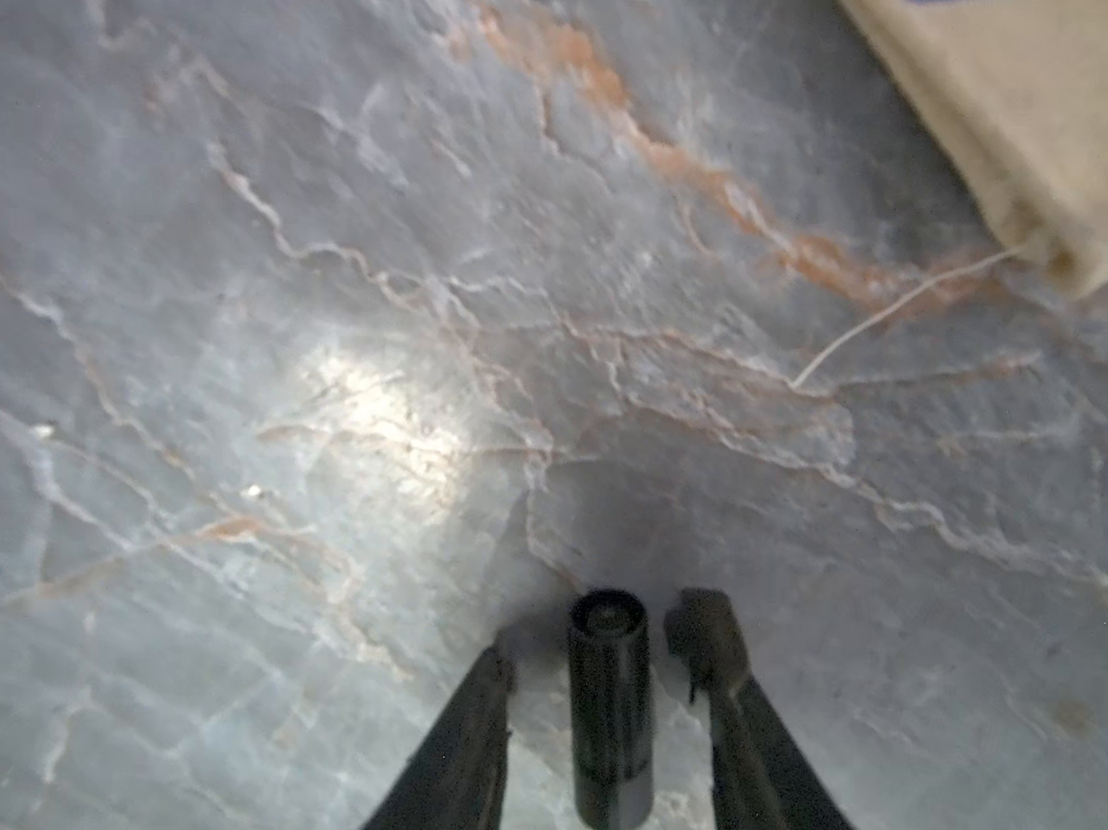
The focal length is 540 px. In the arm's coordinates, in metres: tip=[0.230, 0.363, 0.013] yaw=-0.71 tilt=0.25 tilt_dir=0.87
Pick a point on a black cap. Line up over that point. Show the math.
Black cap: pixel (610, 723)
Where the gripper would land: (601, 677)
Offset right in the image ≈ 0.001 m
Offset up in the image ≈ 0.000 m
Image right, in the arm's axes = (cos(yaw), sin(yaw)) = (cos(-0.71), sin(-0.71)) = (0.758, -0.652)
Image up, in the arm's axes = (-sin(yaw), cos(yaw)) = (0.652, 0.758)
Move = offset right × image right + offset up × image up = 0.001 × (0.758, -0.652) + 0.000 × (0.652, 0.758) = (0.001, -0.001) m
Goal = tip + move = (0.230, 0.363) + (0.001, -0.001) = (0.231, 0.362) m
Distance to move = √(0.001² + (-0.001)²) = 0.001 m
Lined up to begin with (within 0.02 m)? 0.001 < 0.02, so yes
